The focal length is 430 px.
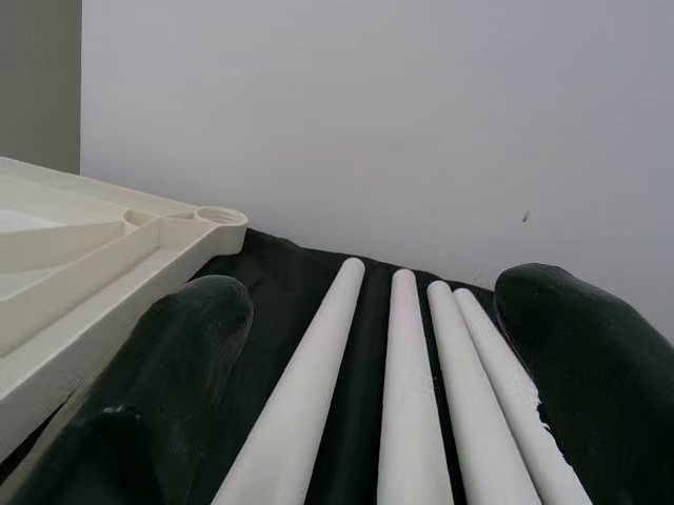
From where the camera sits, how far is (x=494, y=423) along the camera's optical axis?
248mm

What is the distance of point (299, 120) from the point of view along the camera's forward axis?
52.4 centimetres

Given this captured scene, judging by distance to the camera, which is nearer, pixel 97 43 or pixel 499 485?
pixel 499 485

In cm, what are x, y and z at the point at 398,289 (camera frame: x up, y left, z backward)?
(-4.3, -6.5, -44.0)

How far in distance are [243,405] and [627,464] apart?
0.734 feet

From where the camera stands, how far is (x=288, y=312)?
373 millimetres

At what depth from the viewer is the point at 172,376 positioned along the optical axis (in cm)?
6.4

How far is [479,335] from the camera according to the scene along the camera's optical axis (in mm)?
366

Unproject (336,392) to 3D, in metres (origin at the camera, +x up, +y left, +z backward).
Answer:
(-0.095, 0.000, -0.278)

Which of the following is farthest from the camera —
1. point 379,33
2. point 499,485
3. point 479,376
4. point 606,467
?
point 379,33

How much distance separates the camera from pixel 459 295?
452 mm

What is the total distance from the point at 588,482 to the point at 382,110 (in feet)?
1.592

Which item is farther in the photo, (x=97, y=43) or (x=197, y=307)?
(x=97, y=43)

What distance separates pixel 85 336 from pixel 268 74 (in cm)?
37.7

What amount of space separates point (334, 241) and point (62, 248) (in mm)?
305

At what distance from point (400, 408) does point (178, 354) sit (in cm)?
20.2

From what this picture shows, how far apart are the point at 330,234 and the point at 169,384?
1.638 feet

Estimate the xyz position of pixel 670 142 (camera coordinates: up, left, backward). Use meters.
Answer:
(0.120, -0.380, -0.480)

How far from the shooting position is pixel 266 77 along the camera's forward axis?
51.4 cm

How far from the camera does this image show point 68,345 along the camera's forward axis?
0.237 m

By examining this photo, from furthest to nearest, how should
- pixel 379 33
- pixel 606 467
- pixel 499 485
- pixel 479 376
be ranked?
pixel 379 33 > pixel 479 376 > pixel 499 485 > pixel 606 467

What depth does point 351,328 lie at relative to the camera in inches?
14.68

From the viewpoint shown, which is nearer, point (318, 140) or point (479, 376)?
point (479, 376)
